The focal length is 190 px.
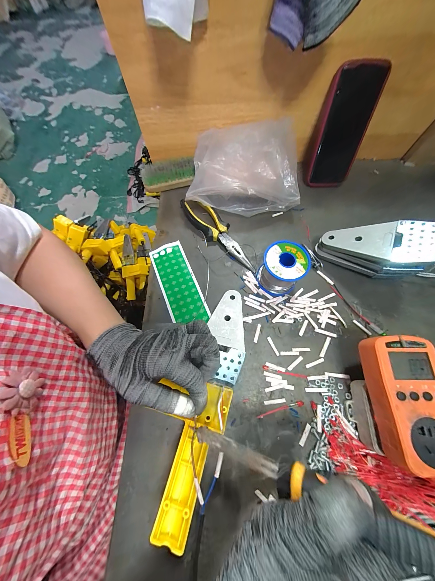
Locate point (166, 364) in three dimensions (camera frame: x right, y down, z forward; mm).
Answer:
(-50, 73, 190)

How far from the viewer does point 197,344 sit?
0.682 feet

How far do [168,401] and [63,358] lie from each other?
11.7 centimetres

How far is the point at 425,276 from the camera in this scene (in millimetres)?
321

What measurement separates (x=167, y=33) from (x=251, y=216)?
256 millimetres

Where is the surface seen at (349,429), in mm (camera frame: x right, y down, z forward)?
(168, 176, 244)

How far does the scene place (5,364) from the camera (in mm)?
163

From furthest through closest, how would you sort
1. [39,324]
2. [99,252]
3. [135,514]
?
1. [99,252]
2. [135,514]
3. [39,324]

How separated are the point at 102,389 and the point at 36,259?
0.188m

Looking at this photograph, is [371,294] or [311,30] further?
[371,294]

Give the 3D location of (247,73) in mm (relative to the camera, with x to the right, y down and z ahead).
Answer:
(49, -353, 313)

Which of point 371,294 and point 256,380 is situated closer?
point 256,380

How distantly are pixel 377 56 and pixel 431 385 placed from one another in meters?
0.474

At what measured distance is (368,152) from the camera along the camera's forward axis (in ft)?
1.438

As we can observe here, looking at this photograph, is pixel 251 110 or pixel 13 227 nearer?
pixel 13 227

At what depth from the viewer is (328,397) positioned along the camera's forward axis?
0.859ft

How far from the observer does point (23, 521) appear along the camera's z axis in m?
0.149

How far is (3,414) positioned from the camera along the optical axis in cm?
14.6

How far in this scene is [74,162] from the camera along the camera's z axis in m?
1.674

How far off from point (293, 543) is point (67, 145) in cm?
261.8

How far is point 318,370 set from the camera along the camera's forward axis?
27.6 centimetres

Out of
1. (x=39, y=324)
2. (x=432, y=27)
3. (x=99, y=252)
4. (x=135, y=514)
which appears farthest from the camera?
(x=99, y=252)

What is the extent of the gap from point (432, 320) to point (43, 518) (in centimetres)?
52.9
